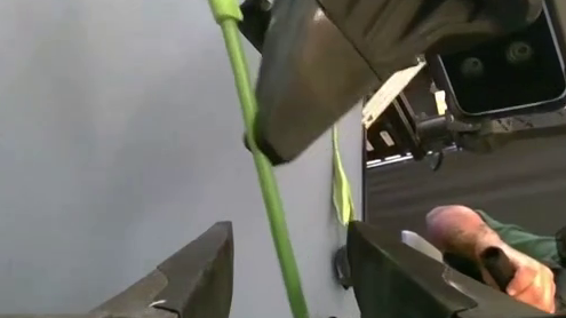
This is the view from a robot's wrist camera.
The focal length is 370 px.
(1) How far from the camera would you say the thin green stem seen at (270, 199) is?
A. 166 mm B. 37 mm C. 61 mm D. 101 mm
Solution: D
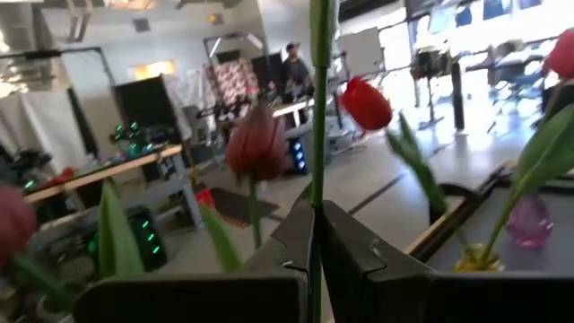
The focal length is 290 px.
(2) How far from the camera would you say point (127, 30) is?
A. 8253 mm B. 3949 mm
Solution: B
